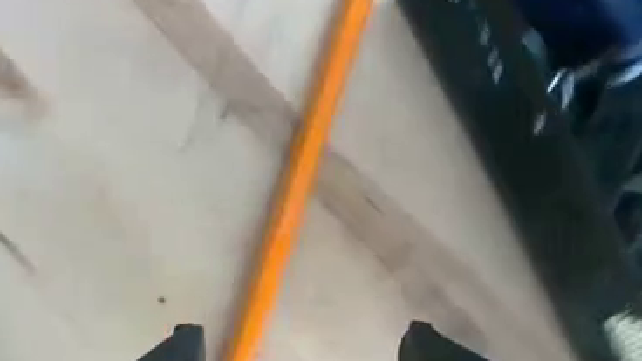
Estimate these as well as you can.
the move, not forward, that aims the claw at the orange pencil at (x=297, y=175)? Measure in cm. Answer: Left 0 centimeters; up 2 centimeters.
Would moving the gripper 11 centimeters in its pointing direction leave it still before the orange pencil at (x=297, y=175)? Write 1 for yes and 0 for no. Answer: 0
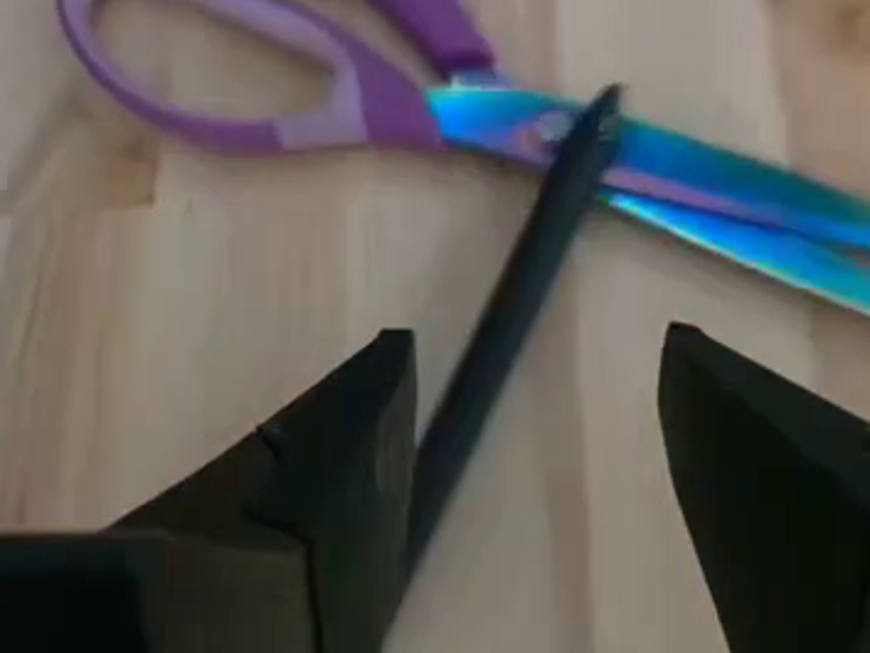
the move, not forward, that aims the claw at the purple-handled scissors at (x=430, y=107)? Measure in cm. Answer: Left 2 centimeters; up 2 centimeters.
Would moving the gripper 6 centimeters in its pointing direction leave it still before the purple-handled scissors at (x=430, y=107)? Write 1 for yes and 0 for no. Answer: 1
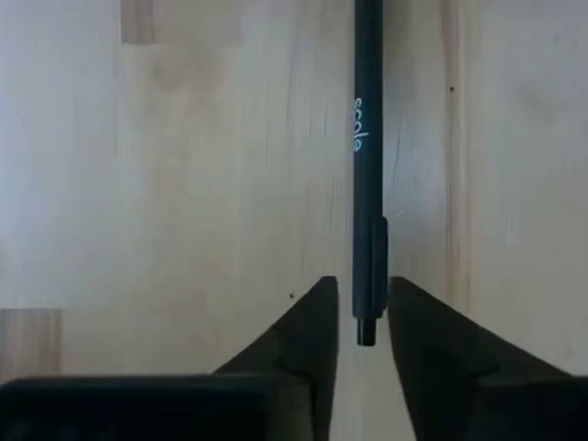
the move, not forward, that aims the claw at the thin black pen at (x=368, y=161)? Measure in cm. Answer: Right 0 centimeters; up 3 centimeters.
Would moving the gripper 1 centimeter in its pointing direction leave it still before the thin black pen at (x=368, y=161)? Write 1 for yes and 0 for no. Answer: 1
